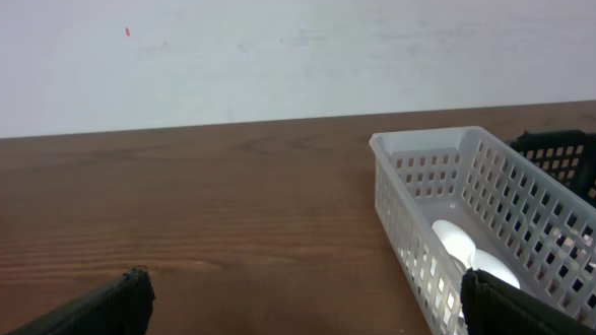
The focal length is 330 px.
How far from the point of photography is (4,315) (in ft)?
0.924

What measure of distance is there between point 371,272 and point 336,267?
1.28 inches

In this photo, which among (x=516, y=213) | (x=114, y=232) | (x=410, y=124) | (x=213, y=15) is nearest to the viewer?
(x=516, y=213)

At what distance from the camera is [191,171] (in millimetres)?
472

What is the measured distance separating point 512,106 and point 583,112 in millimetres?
122

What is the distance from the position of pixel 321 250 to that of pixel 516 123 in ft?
1.516

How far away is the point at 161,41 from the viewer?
1.703ft

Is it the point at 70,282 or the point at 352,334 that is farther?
the point at 70,282

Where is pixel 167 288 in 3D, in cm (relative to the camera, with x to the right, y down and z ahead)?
(-11.9, 11.0, 29.9)

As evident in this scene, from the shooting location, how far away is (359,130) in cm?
56.8

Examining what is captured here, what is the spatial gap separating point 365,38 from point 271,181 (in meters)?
0.288

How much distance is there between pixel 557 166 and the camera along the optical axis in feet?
1.197

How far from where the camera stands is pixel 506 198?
0.313m

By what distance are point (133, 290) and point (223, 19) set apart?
0.500m

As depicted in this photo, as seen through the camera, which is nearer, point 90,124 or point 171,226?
point 171,226

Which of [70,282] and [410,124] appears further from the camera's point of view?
[410,124]

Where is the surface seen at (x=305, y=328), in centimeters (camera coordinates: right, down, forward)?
(0.6, 12.8, 26.1)

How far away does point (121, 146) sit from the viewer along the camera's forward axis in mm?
545

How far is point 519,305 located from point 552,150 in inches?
14.88

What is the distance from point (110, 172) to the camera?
0.479 m

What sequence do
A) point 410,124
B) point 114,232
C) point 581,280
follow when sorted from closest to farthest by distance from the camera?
point 581,280, point 114,232, point 410,124

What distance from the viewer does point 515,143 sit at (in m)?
0.335

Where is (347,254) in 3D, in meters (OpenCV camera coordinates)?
(0.050, 0.087, 0.327)
